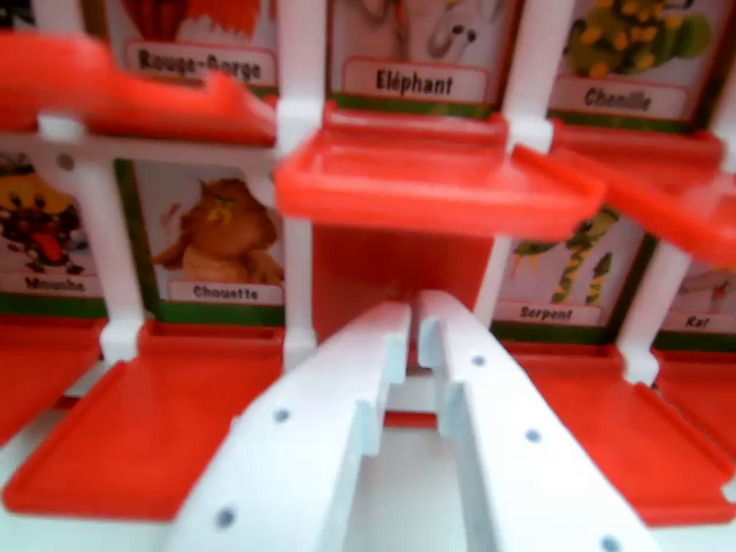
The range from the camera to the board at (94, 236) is 6.4 centimeters.
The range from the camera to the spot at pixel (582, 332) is 8.0 centimeters.
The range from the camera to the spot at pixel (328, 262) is 6.2 centimeters.
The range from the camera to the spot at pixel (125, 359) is 7.0 centimeters.
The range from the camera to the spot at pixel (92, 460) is 4.9 centimeters.
